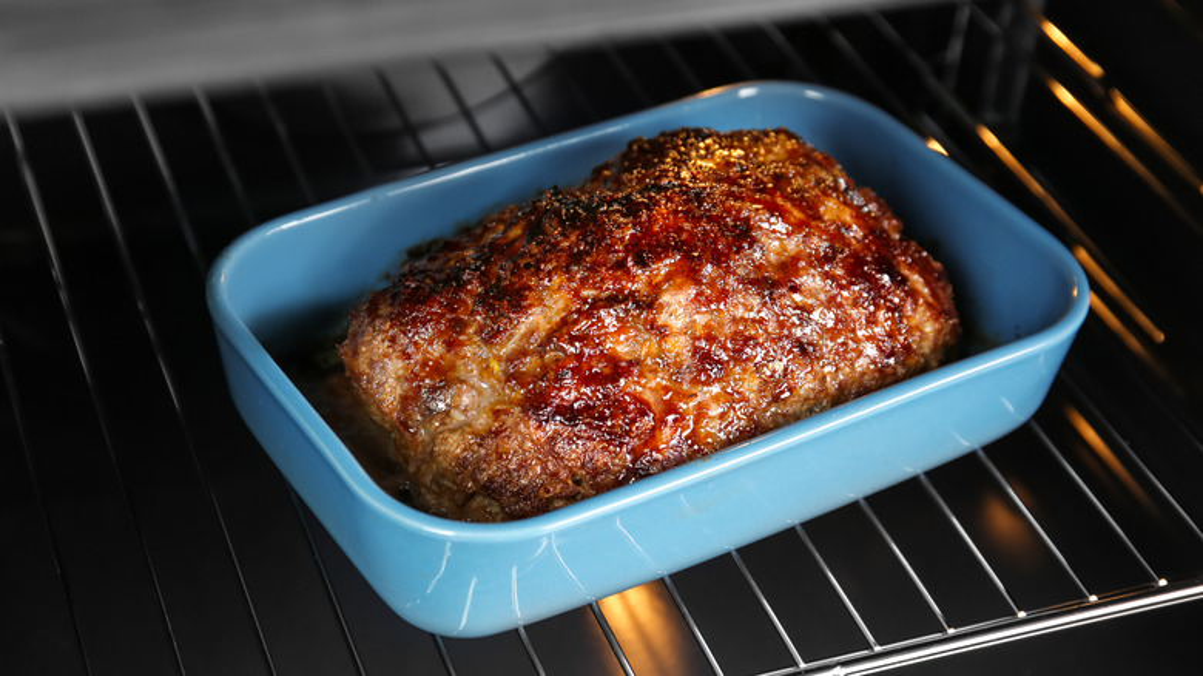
[request] Assess if the browned meatloaf crust is at a larger distance from the camera than the point at [498, 73].
[reply] no
[request] Tell me the distance between the camera and the point at [153, 227]. In millimeters, please. Answer in a sentence.
[reply] The depth is 903 mm.
[request] Guess how far the blue baking dish at [690, 496] is from the lens. In millimeters, please. Tell me briefly.
[reply] Roughly 680 mm from the viewpoint.
[request] How far back from the lens is the point at [514, 443] (millimeters)? Tell me briefly.
[reply] Approximately 705 mm.
